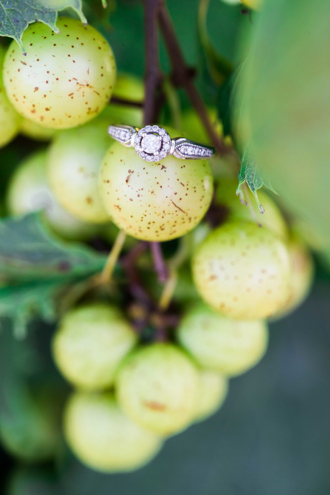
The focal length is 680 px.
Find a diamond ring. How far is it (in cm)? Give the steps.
Location: (158, 143)
Opposite edges: (108, 132), (212, 155)
Span in the image = sqrt((212 - 108)^2 + (155 - 132)^2) = 107 px
Physical span ≈ 2.0 cm
Depth = focal length * physical span / span in the image = 680 * 2.0 / 107 = 12.7 cm
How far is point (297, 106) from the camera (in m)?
0.096
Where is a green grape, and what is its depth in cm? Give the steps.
Location: (154, 193)
Opposite edges: (99, 182), (209, 203)
Span in the image = sqrt((209 - 99)^2 + (203 - 182)^2) = 112 px
Physical span ≈ 2.2 cm
Depth = focal length * physical span / span in the image = 680 * 2.2 / 112 = 13.4 cm
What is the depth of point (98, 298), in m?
0.194
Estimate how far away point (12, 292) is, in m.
0.181
